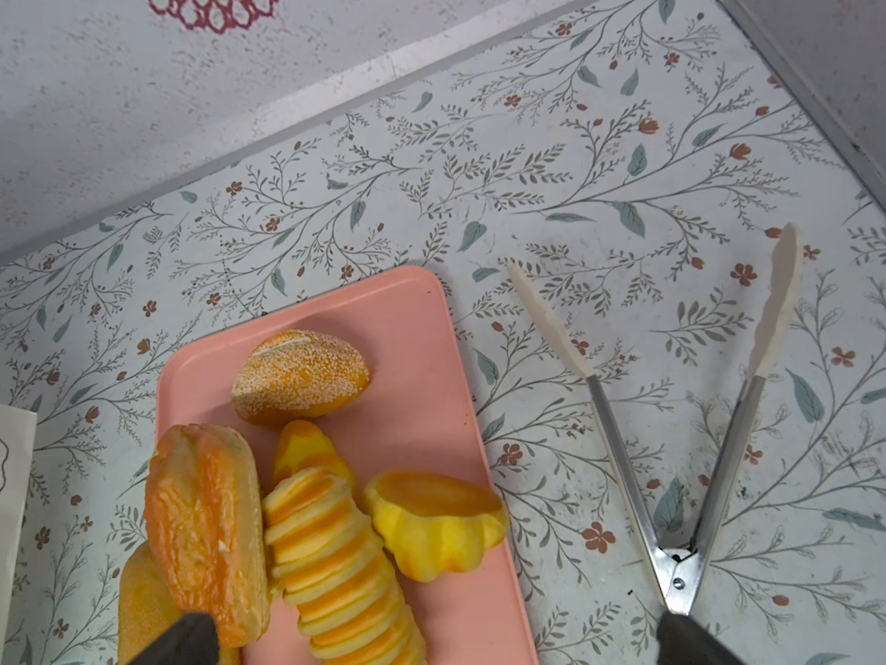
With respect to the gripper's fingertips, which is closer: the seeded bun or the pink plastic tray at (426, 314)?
The seeded bun
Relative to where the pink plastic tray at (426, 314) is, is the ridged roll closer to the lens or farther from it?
Closer
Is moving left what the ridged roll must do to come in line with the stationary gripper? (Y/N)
N
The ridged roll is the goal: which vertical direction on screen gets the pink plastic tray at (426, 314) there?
Down
